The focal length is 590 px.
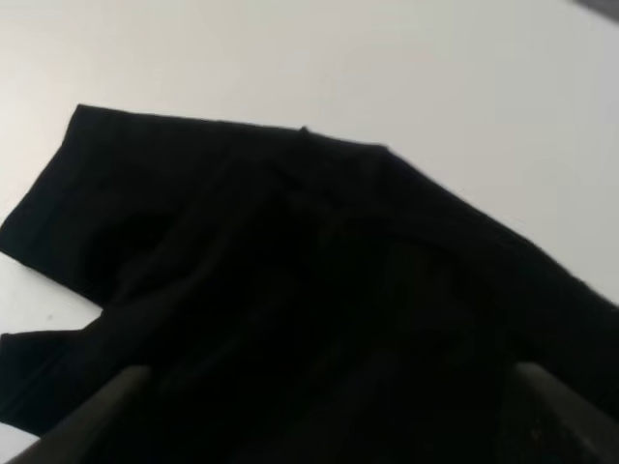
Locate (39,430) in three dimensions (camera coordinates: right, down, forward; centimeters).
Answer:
(-10.7, 7.7, 23.3)

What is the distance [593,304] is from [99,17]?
0.936 feet

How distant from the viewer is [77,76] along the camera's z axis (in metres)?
0.312

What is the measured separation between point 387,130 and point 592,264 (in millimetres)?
108

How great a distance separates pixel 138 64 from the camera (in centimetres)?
31.0

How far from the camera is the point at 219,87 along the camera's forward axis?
29.9 cm

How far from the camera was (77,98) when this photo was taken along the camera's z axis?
12.11 inches

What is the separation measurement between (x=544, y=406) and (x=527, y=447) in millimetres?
11

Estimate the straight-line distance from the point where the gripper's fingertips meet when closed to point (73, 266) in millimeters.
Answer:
176

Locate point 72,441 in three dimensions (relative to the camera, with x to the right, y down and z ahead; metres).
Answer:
(-0.035, 0.031, 0.088)

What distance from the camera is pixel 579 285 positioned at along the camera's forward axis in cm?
24.7

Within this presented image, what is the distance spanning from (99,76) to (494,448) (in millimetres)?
258

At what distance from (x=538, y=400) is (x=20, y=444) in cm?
21.9

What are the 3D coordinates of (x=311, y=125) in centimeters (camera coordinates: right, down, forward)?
(0.0, -5.2, 28.6)

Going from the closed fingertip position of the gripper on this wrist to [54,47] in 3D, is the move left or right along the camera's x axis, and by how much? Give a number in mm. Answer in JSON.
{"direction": "left", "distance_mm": 141}

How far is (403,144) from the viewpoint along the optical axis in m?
0.278

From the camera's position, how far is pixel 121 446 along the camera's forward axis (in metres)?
0.097

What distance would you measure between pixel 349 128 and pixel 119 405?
0.208m

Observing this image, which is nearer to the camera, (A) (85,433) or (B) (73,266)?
(A) (85,433)

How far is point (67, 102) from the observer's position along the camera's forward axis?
0.308m

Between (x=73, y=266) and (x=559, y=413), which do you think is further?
(x=73, y=266)

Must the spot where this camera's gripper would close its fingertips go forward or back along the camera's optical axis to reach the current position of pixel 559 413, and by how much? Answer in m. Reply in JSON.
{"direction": "back", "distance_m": 0.026}

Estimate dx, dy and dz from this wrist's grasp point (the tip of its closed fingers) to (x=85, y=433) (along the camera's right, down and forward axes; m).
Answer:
(-0.037, 0.000, -0.030)

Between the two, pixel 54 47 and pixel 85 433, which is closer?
pixel 85 433

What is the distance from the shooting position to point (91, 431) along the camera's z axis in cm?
9.0
